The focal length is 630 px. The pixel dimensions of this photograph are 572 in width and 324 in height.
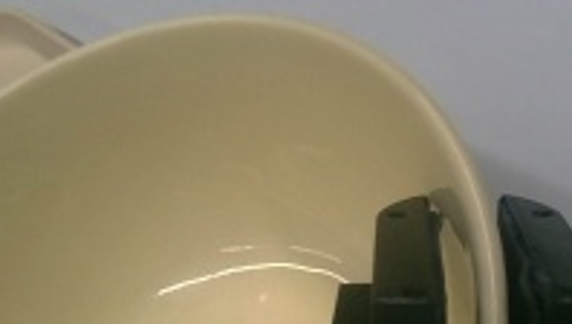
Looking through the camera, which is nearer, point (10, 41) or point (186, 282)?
point (186, 282)

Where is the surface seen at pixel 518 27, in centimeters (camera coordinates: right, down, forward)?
(6.9, -4.0, 18.1)

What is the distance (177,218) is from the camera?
0.182 metres

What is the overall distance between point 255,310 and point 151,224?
1.51 inches

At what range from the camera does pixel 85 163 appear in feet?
0.586

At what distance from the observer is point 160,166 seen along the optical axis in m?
0.178

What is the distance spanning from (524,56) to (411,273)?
12.0cm

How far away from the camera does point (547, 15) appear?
0.589ft

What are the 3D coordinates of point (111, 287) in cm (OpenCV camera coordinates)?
(-4.7, 3.5, 18.4)

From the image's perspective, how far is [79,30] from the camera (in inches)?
10.70

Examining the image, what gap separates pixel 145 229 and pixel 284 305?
0.045 meters

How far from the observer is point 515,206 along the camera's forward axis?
0.095 meters

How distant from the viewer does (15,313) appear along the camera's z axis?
17.8 centimetres

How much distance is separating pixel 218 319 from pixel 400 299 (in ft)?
0.365

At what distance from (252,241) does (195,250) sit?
0.056 feet

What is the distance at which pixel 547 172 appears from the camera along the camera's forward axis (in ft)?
0.493

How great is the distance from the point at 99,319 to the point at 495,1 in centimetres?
14.9

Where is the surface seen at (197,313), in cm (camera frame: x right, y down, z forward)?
(-2.3, 4.2, 17.7)

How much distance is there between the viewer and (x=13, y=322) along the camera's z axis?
7.00 inches
